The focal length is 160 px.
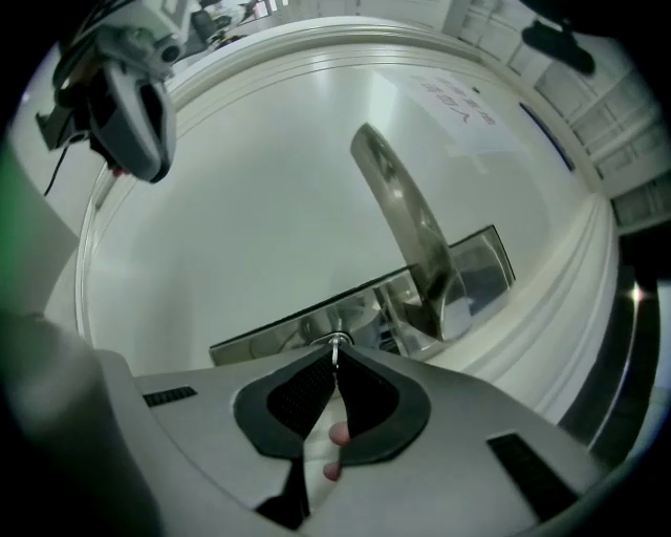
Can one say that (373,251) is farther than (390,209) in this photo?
Yes

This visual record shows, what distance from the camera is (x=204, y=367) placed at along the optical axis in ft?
0.428

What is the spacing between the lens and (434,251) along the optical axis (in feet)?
0.223

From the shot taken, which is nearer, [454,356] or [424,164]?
[454,356]

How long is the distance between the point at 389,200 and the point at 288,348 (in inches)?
5.18

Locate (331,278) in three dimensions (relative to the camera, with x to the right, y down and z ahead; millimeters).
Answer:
(-4, 8, 136)

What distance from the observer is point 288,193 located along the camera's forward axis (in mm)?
151

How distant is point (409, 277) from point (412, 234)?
0.189ft

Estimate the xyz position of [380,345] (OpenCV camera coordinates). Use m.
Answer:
(0.034, 0.061, 0.116)

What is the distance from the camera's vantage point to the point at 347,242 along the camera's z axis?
0.140 meters

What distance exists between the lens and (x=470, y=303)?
0.118m

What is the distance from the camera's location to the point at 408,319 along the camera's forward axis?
114 mm

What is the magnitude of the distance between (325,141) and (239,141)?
0.131 meters

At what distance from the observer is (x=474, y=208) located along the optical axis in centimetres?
13.7

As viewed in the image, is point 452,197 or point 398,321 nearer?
point 398,321

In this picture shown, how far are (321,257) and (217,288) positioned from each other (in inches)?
4.50

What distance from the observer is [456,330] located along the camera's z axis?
0.222 ft

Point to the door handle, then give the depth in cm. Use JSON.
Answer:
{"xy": [404, 215], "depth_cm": 7.6}

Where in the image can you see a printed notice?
(451, 106)

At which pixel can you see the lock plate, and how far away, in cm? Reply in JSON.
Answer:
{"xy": [419, 286], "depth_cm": 7.9}
